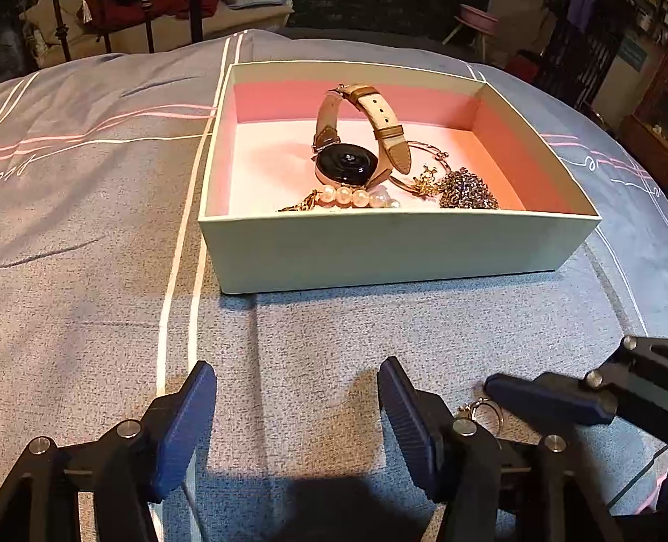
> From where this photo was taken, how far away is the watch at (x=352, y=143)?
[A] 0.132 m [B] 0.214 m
[B]
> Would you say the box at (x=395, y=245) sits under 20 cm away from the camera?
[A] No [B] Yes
[B]
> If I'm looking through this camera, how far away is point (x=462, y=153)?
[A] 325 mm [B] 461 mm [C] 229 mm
[C]
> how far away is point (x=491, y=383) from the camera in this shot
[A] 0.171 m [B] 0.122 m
[B]
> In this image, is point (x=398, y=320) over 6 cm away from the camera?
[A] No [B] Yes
[B]
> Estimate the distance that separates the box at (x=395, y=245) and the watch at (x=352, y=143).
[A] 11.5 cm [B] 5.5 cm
[A]
